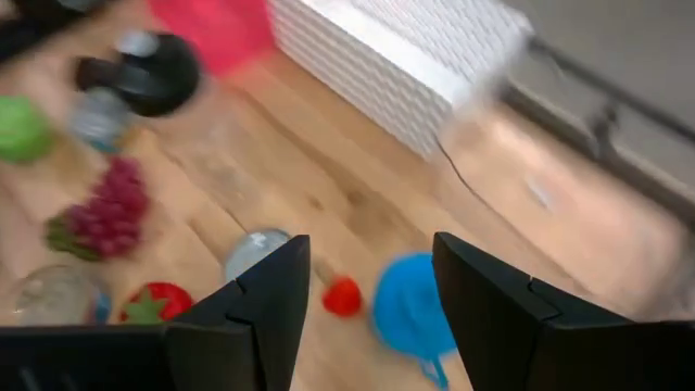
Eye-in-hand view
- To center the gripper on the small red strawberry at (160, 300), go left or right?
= left
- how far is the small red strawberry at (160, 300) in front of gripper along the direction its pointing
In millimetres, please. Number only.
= 178
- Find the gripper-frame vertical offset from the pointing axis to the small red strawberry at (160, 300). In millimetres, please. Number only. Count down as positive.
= 155
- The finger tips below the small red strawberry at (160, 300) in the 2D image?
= no
